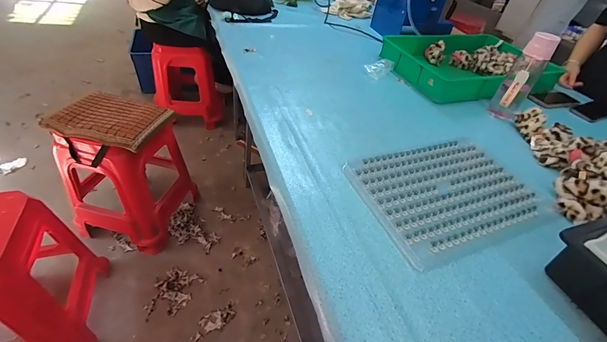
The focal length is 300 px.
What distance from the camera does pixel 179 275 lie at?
118.8 centimetres

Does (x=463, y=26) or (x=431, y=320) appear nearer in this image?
(x=431, y=320)

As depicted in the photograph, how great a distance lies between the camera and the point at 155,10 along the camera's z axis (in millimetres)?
1492

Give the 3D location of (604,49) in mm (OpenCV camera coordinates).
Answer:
(1092, -442, 1087)

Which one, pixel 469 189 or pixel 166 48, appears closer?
pixel 469 189

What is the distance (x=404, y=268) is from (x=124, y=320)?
1046 millimetres

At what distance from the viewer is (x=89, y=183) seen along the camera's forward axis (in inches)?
51.99

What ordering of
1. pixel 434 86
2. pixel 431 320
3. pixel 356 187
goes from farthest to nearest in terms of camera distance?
pixel 434 86 → pixel 356 187 → pixel 431 320

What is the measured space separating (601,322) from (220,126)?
6.097ft

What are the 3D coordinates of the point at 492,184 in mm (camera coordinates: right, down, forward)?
(409, 29, 650)

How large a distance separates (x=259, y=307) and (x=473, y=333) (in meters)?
0.873

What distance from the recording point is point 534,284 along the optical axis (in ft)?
1.583

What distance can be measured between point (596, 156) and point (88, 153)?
57.88 inches

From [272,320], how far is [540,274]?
87.6 cm

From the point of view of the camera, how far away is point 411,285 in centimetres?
45.6

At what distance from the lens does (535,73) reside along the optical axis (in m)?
0.803

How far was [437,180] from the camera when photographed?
2.095 feet

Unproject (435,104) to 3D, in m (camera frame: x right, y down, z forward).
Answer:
(0.398, -0.199, 0.903)

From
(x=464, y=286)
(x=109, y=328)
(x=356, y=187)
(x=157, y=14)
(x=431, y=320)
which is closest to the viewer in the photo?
(x=431, y=320)

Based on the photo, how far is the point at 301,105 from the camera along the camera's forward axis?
2.671 ft

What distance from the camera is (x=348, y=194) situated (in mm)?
582

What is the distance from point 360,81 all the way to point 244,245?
0.838 m

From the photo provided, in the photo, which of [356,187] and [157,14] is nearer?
[356,187]
